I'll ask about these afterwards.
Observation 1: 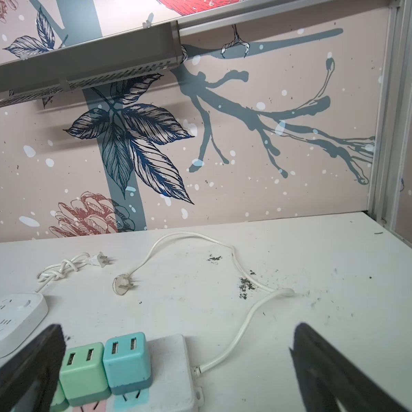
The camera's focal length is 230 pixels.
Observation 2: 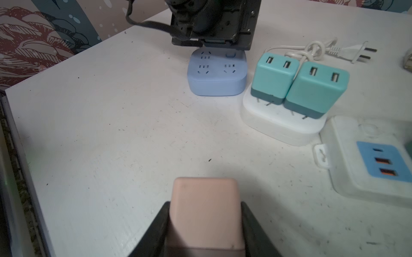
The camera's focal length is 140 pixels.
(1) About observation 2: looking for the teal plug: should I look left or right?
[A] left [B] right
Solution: B
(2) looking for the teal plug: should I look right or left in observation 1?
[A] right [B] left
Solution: B
